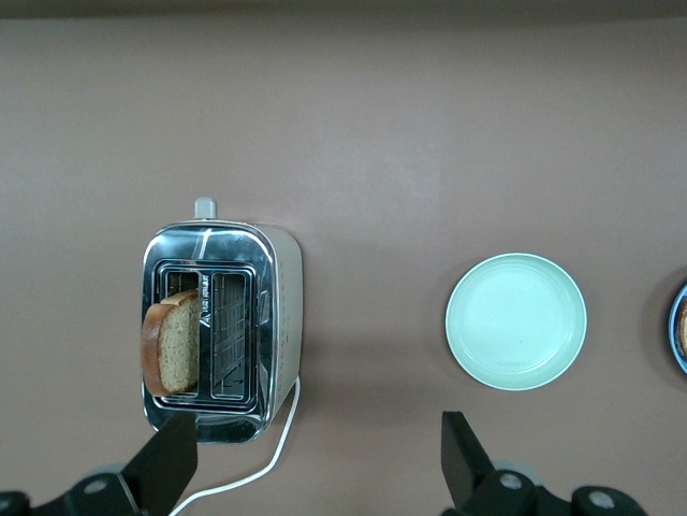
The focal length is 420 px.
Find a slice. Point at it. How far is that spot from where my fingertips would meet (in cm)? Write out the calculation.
Where the fingertips would meet: at (320, 420), depth ≈ 16.4 cm
Slice: at (170, 344), depth ≈ 42.9 cm
Forward = object depth - fingertip depth = 42.9 - 16.4 = 26.5 cm
Right of the fingertips ≈ -17.3 cm
Down from the fingertips ≈ 2.3 cm
Total distance = √(forward² + right² + down²) = √(26.5² + (-17.3)² + 2.3²) = 31.7 cm
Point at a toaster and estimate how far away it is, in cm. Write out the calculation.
Location: (244, 268)
Edges: (222, 220), (222, 442)
Span in the image = 442 - 220 = 222 px
Actual span ≈ 24.7 cm
Depth = focal length × actual span / span in the image = 420 × 24.7 / 222 = 46.7 cm
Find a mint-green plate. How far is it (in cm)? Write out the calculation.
Location: (516, 312)
Edges: (446, 321), (586, 321)
Span in the image = 586 - 446 = 140 px
Actual span ≈ 19.9 cm
Depth = focal length × actual span / span in the image = 420 × 19.9 / 140 = 59.7 cm
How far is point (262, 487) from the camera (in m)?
0.65
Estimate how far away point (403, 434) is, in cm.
63.2
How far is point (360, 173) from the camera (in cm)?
61.6
